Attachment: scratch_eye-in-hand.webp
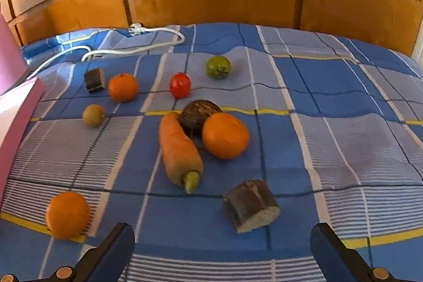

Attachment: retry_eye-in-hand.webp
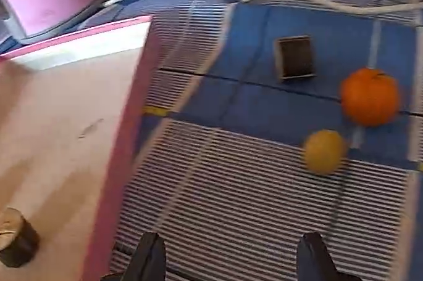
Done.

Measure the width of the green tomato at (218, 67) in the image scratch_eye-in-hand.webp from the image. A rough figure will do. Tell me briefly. It's about 3 cm across.
